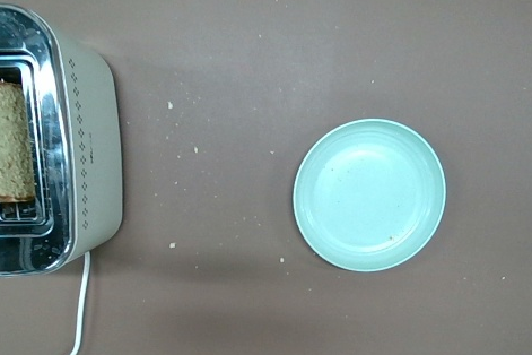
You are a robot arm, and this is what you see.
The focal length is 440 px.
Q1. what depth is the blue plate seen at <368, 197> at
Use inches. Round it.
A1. 23 in

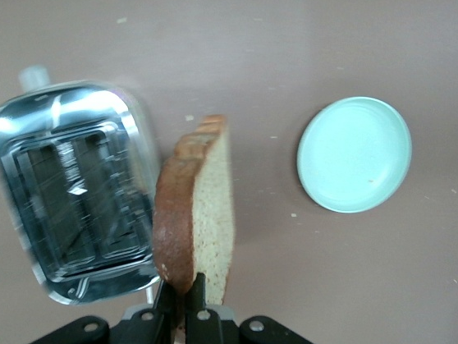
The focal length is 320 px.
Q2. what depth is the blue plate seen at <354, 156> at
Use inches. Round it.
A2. 22 in

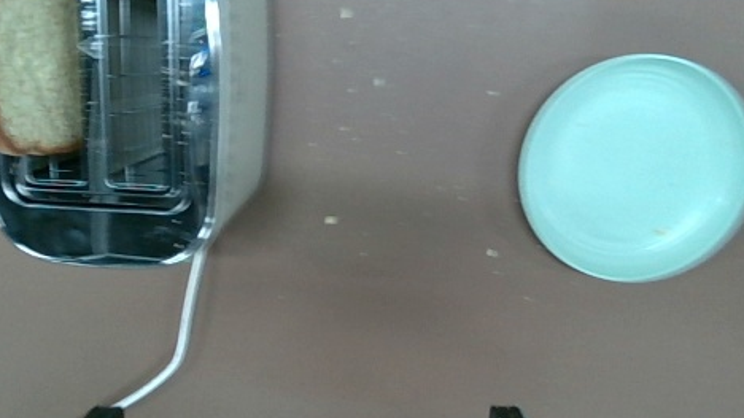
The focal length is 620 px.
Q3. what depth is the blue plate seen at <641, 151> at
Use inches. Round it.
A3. 21 in

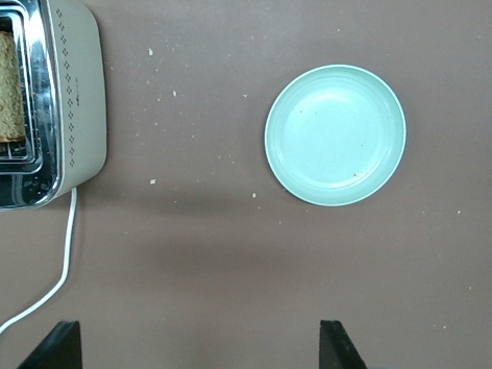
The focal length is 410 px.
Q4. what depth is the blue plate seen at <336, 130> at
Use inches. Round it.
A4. 23 in

